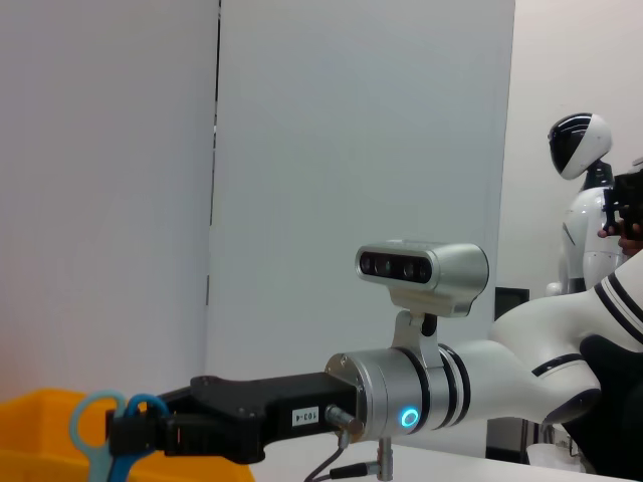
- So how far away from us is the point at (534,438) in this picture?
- 2504 mm
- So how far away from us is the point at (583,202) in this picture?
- 1972 mm
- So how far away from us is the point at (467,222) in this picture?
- 793 mm
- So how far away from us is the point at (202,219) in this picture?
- 872 mm
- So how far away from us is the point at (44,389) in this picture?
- 570 mm
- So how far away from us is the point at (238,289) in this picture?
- 885 mm
